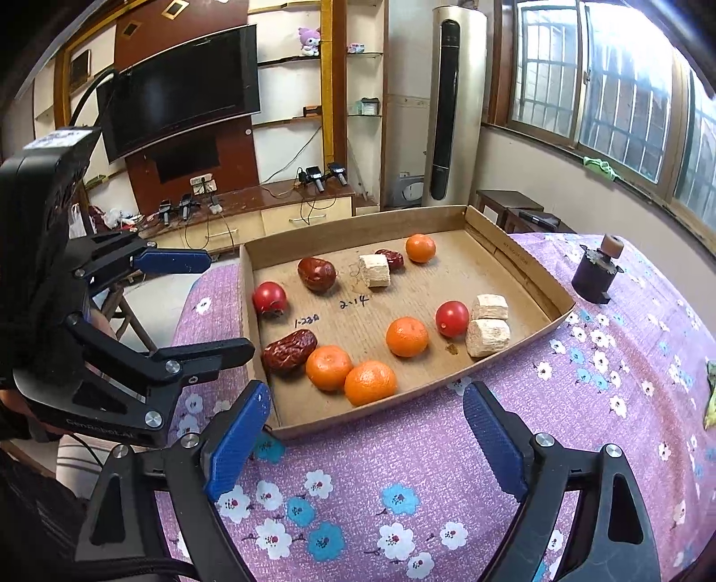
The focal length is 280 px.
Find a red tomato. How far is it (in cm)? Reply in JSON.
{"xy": [451, 316], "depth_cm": 22.1}
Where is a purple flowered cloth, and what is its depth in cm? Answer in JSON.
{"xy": [396, 494], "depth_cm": 14.6}
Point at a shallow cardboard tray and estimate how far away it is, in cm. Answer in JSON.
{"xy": [475, 259], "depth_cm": 31.7}
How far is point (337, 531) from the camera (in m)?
0.13
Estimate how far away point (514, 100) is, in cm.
134.3
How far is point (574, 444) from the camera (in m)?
0.16
